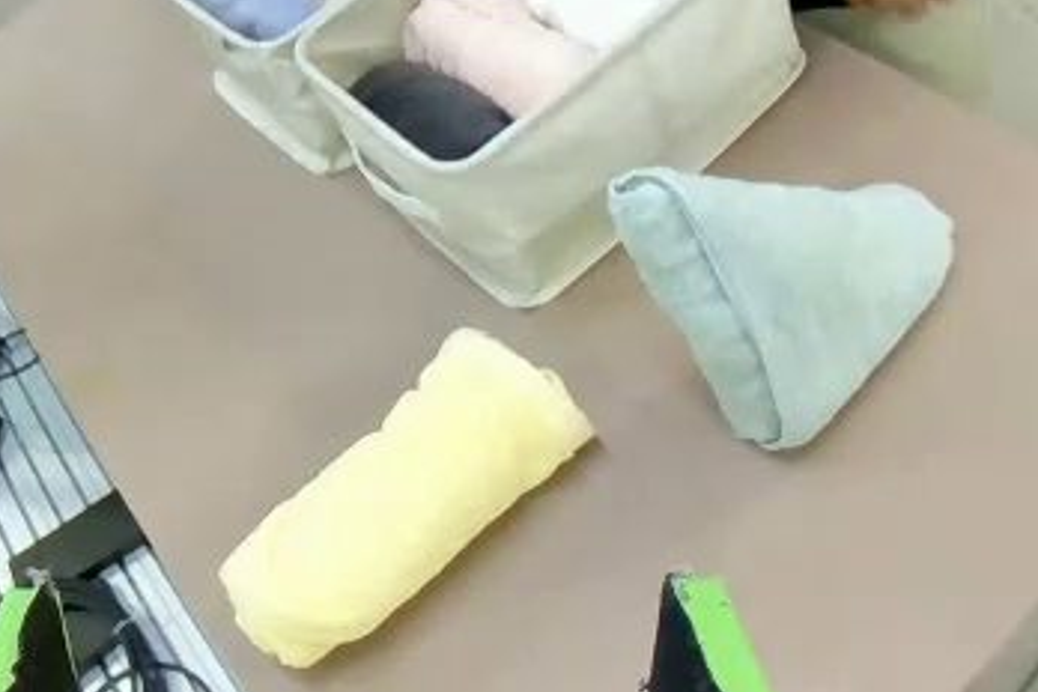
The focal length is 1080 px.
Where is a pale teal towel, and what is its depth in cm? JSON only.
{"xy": [794, 290], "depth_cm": 50.5}
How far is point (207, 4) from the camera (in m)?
0.87
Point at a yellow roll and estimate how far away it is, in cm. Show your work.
Position in the image: (487, 425)
Endpoints: (249, 637), (538, 370)
Apparent size = sqrt((538 - 249)^2 + (637 - 370)^2) = 393 px
Actual size: about 21.9 cm
Depth = focal length * actual size / apparent size = 1080 * 21.9 / 393 = 60.2 cm
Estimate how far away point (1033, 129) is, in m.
1.56
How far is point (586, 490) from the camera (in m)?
0.61
